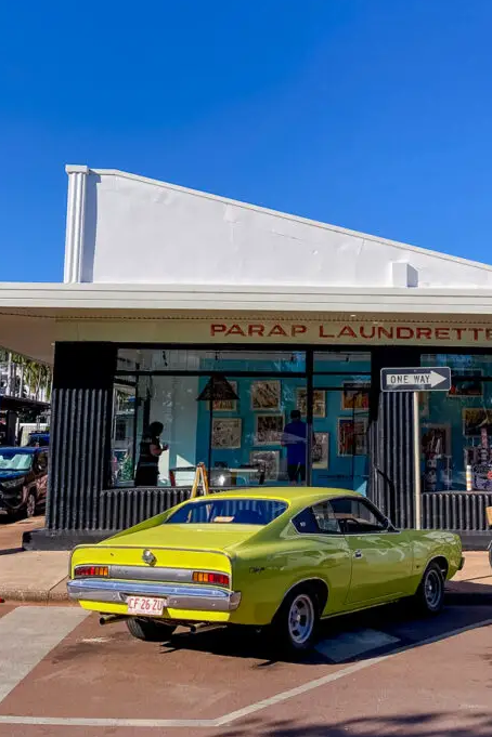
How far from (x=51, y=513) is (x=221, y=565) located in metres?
7.87

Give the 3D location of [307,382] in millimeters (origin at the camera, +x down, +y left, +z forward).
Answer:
(226, -1002, 14926)

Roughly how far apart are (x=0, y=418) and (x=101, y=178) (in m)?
46.5

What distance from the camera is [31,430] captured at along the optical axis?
52423mm

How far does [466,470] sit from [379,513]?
607 centimetres

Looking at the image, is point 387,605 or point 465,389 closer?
point 387,605

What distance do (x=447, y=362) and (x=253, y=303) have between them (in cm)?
351

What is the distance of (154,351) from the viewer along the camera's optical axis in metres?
14.8

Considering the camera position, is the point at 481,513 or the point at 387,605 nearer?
the point at 387,605

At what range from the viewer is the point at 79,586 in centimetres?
772

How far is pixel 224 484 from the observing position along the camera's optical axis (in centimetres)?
1512

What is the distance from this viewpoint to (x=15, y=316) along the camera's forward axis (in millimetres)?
14763

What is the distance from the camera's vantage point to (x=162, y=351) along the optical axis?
1485cm

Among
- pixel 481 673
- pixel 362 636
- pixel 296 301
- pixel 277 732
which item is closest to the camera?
pixel 277 732

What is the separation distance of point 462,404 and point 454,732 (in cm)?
978

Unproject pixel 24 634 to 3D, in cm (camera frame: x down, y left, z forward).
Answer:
(252, 210, 890)

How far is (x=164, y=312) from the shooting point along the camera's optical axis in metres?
14.2

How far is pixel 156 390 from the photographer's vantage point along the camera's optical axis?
14998mm

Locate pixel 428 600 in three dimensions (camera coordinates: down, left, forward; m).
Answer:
(2.37, -1.88, 9.49)

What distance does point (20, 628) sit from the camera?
9225 mm

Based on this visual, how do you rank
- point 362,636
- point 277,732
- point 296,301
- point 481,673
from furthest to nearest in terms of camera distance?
point 296,301 → point 362,636 → point 481,673 → point 277,732

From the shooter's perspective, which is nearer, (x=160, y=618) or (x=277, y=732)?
(x=277, y=732)

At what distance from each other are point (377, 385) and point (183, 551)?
26.2 ft
